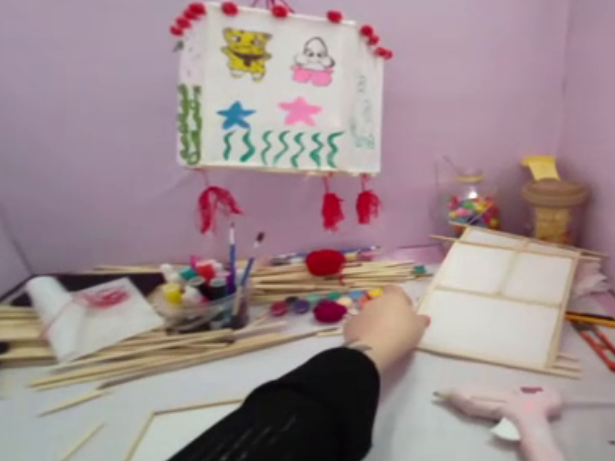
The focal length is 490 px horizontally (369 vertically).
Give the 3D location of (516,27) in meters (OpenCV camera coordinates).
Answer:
(0.270, -0.370, 0.605)

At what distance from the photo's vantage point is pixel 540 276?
1.815ft

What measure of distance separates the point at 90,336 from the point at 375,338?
35.5 cm

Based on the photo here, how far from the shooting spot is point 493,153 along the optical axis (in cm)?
69.0

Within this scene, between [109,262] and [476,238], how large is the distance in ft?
1.752

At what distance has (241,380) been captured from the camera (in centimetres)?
57.7

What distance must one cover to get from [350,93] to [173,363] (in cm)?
42.0

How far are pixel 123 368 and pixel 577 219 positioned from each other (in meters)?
0.571

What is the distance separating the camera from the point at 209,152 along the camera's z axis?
511 millimetres

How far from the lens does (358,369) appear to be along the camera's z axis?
40.7 centimetres

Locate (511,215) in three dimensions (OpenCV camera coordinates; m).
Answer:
(0.306, -0.028, 0.721)

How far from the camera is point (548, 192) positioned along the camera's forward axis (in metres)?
0.580

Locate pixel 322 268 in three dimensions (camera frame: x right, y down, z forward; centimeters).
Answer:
(2.5, 7.2, 74.6)

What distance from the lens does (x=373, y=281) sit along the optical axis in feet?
2.339

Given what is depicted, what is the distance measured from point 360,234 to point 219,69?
42.0 cm

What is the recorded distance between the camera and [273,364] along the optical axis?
59.6cm

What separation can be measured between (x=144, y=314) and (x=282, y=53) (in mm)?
437

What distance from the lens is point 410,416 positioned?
455 mm
